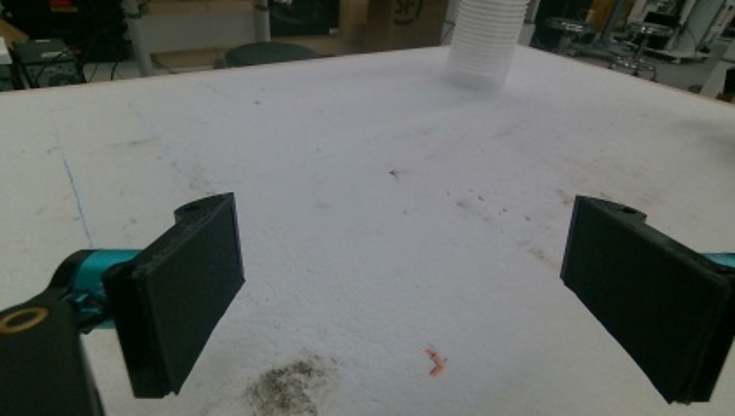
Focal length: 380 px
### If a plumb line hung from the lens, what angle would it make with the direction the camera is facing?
~55 degrees

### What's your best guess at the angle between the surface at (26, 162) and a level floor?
~0 degrees

